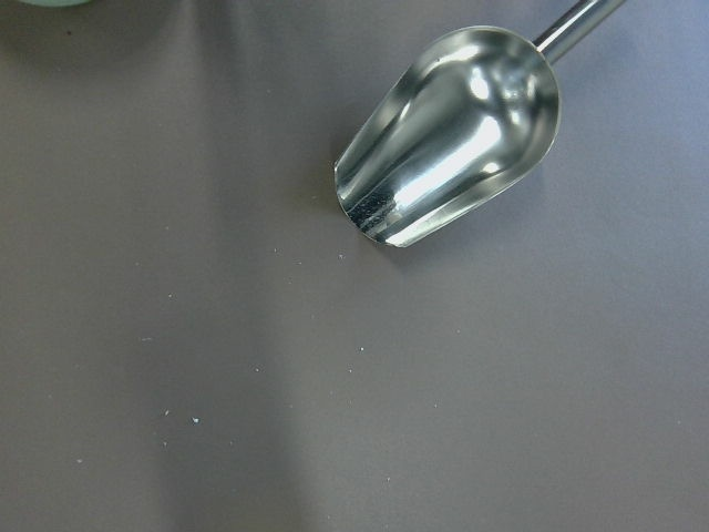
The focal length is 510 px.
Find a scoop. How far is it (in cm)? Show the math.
Position in the image: (466, 122)
Opposite edges: (420, 55), (542, 157)
Size in pixels = sqrt((542 - 420)^2 + (157 - 55)^2) = 159 px
Real size: about 9.5 cm
Depth = focal length * real size / size in pixels = 510 * 9.5 / 159 = 30.5 cm
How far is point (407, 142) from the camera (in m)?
0.318
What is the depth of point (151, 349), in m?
0.336
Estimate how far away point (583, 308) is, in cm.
34.3
